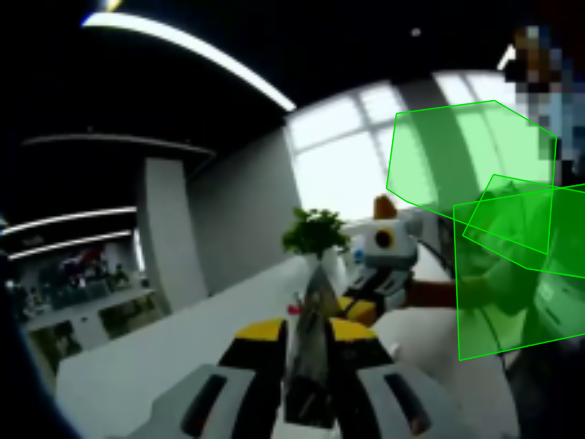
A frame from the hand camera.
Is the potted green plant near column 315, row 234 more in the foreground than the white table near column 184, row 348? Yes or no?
no

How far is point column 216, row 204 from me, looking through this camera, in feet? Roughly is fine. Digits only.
11

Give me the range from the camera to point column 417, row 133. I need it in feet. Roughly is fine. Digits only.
6

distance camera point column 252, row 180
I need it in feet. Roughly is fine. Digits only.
10

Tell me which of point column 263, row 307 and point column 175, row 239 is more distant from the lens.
point column 175, row 239

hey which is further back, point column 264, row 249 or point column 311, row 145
point column 264, row 249

